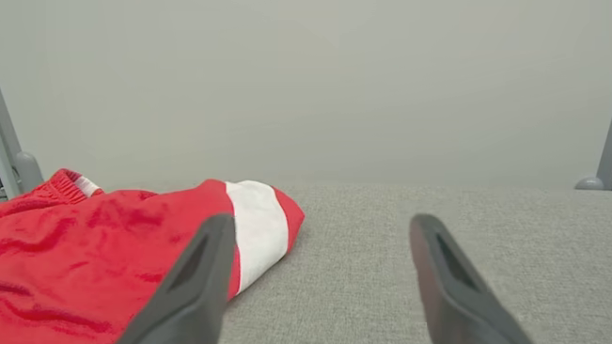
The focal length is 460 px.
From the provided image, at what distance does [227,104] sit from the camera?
2.413 ft

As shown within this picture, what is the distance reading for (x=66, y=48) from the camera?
754 millimetres

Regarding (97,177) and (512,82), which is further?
(97,177)

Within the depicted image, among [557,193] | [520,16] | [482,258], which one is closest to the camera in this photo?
[482,258]

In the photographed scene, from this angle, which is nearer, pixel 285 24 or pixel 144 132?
pixel 285 24

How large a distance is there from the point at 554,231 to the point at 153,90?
2.050ft

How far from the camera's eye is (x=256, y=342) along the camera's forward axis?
0.247 m

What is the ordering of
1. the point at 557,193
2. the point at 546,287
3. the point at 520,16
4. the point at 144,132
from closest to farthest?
1. the point at 546,287
2. the point at 557,193
3. the point at 520,16
4. the point at 144,132

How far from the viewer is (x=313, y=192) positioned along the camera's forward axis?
41.7cm

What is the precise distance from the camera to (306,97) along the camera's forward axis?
701 millimetres

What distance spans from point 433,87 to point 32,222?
51.8 cm

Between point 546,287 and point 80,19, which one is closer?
point 546,287

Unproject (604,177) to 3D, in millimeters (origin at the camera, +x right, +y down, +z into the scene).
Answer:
(446, 7, 655)

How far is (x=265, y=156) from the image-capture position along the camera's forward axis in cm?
76.0

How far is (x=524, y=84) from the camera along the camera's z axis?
62.3 centimetres

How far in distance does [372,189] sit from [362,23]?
315 mm

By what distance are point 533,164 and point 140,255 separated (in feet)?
1.920

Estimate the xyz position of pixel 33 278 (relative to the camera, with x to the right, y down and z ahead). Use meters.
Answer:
(-0.157, 0.062, 0.270)

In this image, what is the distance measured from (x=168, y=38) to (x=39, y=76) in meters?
0.251

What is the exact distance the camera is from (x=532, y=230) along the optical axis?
1.073ft

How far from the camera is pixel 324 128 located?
2.350ft

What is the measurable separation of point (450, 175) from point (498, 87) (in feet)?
0.479

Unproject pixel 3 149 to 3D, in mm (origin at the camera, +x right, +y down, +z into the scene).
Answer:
(-592, -43, 932)
